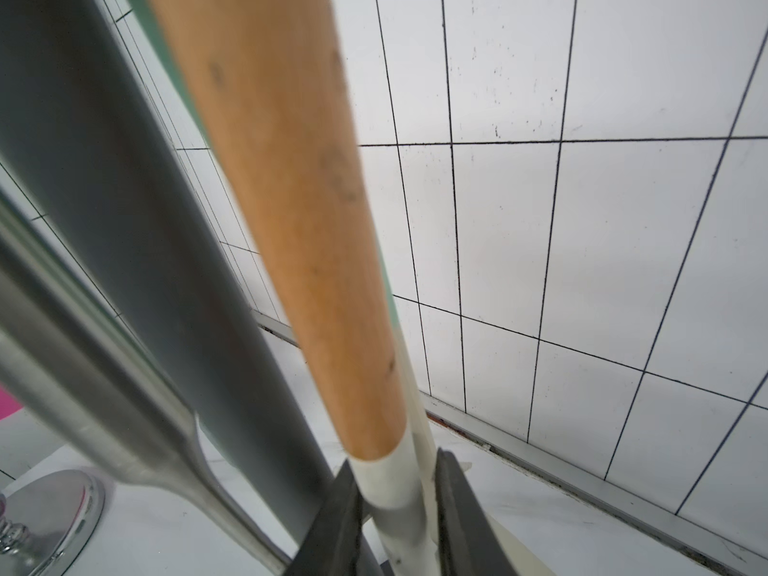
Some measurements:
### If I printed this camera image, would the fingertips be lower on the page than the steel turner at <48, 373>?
Yes.

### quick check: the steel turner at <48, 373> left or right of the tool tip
Left.

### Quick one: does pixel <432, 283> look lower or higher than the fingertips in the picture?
Higher.

